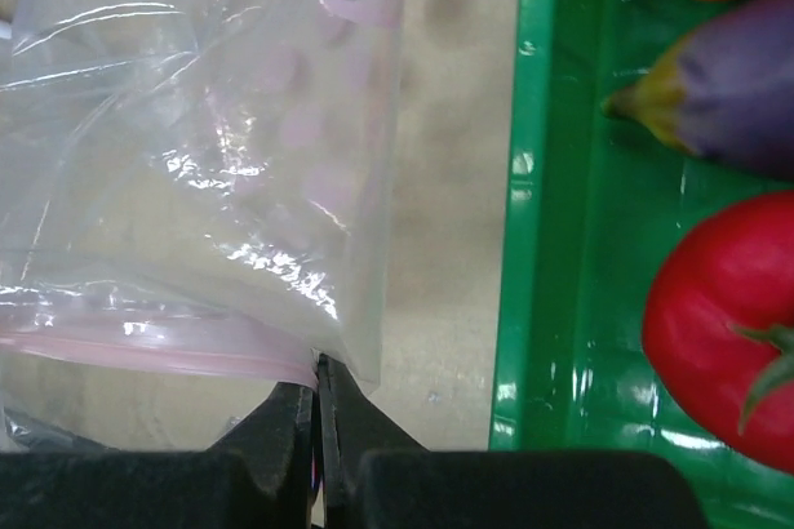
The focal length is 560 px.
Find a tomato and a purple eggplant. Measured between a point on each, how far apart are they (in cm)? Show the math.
Tomato: pixel (754, 303), depth: about 14.9 cm
Purple eggplant: pixel (746, 98), depth: about 15.0 cm
Difference across the image: about 5.6 cm
Depth difference = 15.0 - 14.9 = 0.1 cm
Total distance = sqrt(difference across the image^2 + depth difference^2) = sqrt(5.6^2 + 0.1^2) = 5.6 cm
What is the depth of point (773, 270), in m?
0.146
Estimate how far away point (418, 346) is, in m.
0.285
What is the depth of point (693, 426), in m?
0.217
